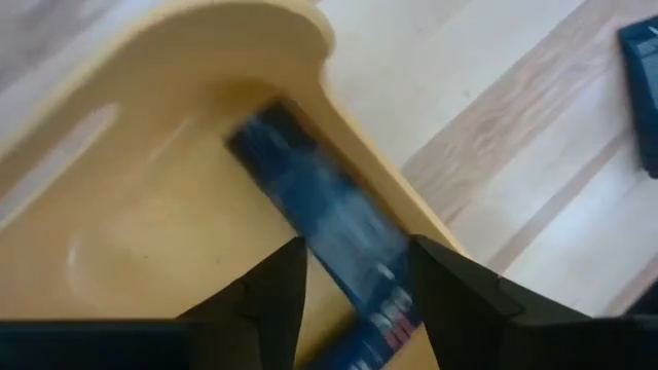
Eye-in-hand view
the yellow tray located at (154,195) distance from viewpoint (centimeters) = 14
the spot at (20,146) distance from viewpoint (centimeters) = 7
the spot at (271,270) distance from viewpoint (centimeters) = 8
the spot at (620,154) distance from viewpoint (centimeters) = 24
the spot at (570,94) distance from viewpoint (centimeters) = 21
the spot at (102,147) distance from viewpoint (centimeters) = 13
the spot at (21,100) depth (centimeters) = 13
